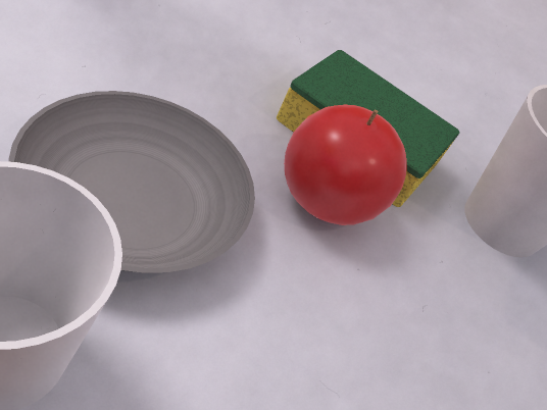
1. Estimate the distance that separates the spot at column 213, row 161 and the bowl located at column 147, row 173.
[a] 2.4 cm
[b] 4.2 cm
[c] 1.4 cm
b
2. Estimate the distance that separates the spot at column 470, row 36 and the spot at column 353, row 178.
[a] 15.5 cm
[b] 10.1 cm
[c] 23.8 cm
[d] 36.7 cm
d
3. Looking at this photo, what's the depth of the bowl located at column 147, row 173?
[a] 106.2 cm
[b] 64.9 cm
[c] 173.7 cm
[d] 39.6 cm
d
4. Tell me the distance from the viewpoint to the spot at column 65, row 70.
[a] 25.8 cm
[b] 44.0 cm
b
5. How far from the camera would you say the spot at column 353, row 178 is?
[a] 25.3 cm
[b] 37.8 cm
b
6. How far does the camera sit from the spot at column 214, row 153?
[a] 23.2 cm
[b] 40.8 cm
b
